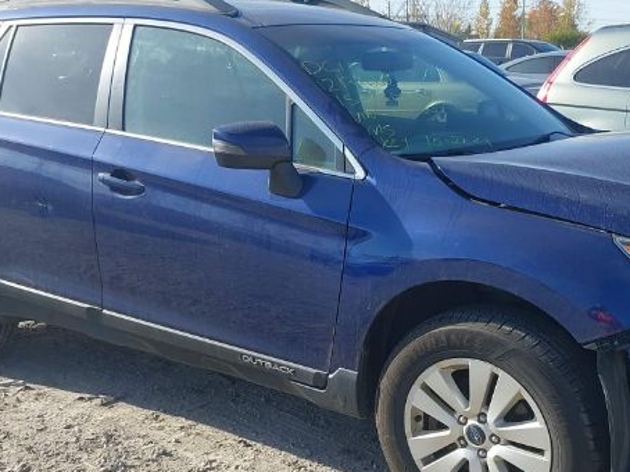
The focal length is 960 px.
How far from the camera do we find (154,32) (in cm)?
421

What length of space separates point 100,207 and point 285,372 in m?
1.12

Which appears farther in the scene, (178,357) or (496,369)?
(178,357)

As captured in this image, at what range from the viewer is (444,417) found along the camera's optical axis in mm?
3242

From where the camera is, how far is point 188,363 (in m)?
4.05

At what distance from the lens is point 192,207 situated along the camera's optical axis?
382cm

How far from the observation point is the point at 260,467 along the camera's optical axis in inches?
154

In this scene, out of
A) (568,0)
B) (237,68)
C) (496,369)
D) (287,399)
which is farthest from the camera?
(568,0)

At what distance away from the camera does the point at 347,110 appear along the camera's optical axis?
3.61 m

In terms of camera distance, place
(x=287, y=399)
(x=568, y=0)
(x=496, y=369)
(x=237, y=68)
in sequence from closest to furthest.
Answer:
(x=496, y=369) < (x=237, y=68) < (x=287, y=399) < (x=568, y=0)

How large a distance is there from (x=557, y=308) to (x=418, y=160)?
81 cm

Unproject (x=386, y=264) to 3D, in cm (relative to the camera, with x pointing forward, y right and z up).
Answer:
(330, 25, -10)

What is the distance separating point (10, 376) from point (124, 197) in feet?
4.93

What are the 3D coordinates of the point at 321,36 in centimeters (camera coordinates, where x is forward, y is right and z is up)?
(407, 3, 84)

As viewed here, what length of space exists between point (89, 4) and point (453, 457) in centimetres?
273

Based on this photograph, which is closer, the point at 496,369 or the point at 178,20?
the point at 496,369

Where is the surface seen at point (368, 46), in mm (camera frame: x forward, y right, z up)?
(4180, 233, 818)

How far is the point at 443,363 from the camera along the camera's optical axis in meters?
3.21

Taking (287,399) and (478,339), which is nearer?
(478,339)

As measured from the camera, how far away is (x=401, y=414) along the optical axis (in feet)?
11.0

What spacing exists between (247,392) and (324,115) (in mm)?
1668

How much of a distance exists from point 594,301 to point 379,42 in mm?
1845

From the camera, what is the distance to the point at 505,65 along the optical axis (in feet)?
57.3
